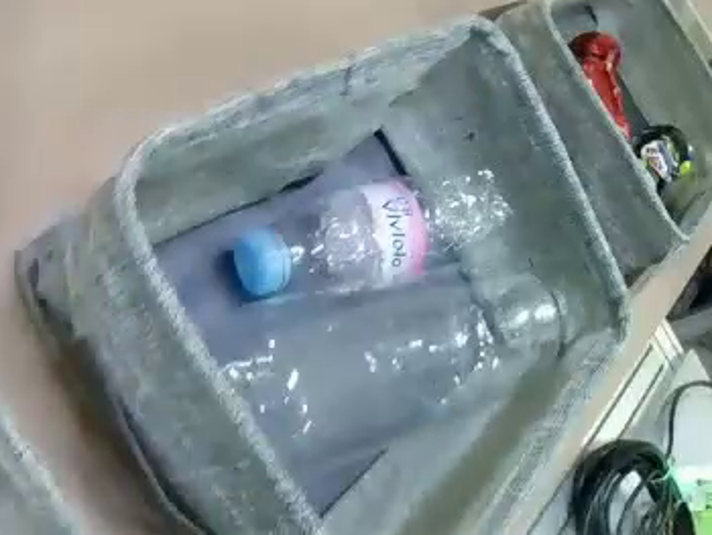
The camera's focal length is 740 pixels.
Operator: What's the camera depth reading for the point at (576, 29) in cm? Return JSON.
Robot: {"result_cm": 66.8}
Operator: Give me the range from the camera to the point at (112, 523). Report lengths in cm. Return JSON.
Robot: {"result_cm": 33.6}
Operator: Give me the range from the camera to the point at (13, 51). Report lengths in cm. Return JSON.
Robot: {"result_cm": 41.6}
Operator: Guess how far the point at (395, 369) is from the lens. Report lengths in cm. Return JSON.
Robot: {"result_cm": 43.7}
Operator: What depth does the camera see the point at (165, 76) at in cm? Return JSON.
Robot: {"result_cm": 46.0}
Operator: What's the 3D distance the point at (576, 29) to the point at (112, 523) in cm? Return JSON.
Robot: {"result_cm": 58.7}
Operator: Quick one: depth of the point at (102, 175) in cm? Return JSON.
Robot: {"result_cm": 41.1}
